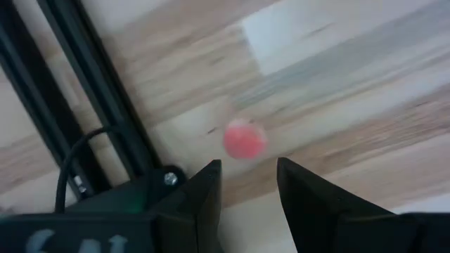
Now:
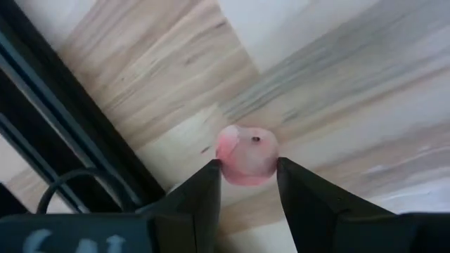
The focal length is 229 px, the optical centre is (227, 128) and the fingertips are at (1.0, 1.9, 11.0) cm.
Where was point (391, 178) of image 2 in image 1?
[346, 157]
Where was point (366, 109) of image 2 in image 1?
[338, 104]
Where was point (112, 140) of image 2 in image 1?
[132, 117]
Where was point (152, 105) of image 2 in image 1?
[172, 92]
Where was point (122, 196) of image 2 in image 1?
[132, 165]
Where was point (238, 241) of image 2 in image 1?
[230, 215]
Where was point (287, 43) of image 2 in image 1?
[291, 56]
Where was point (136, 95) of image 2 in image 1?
[162, 81]
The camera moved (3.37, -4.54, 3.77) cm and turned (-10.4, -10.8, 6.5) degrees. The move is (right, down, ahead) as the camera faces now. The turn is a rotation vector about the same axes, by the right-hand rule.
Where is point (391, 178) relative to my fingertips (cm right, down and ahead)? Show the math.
Match in image 1: (346, 157)
Lens distortion: small
Corrected for the turn = (346, 157) rotated by (10.4, 10.8, -6.5) degrees = (408, 98)
Shift in y = 98 - 178 = -80 px
Pixels from centre = 98 - 128 = -30 px
Depth = (focal length * move down - pixels from centre * move ahead) / shift = (229 * (-4.54) - (-30) * 3.77) / (-80) = (-1039.66 - (-113.1)) / (-80) = -926.56 / (-80) = 11.6 cm
Right of the camera: about 8.5 cm
Down from the camera: about 2.6 cm
From the fingertips = (right, down, depth) - fingertips = (8.5, 2.6, 11.6) - (1.0, 1.9, 11.0) = (7.5, 0.7, 0.6) cm
Would the fingertips close on that exact spot? no
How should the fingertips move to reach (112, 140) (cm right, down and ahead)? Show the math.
Match in image 1: (132, 117)
Lens distortion: small
Corrected for the turn = (132, 117) rotated by (10.4, 10.8, -6.5) degrees = (175, 85)
Shift in x = 175 - 112 = 63 px
Pixels from centre = 175 - 227 = -52 px
Depth = (focal length * move right - pixels from centre * move ahead) / shift = (229 * 3.37 - (-52) * 3.77) / 63 = (771.73 - (-196.04)) / 63 = 967.77 / 63 = 15.4 cm
Right of the camera = (x - centre x) * depth / focal length = (112 - 227) * 15.4 / 229 = -7.7 cm
Down from the camera = (y - centre y) * depth / focal length = (140 - 128) * 15.4 / 229 = 0.8 cm
From the fingertips = (right, down, depth) - fingertips = (-7.7, 0.8, 15.4) - (1.0, 1.9, 11.0) = (-8.7, -1.1, 4.4) cm
Would the fingertips close on that exact spot? no
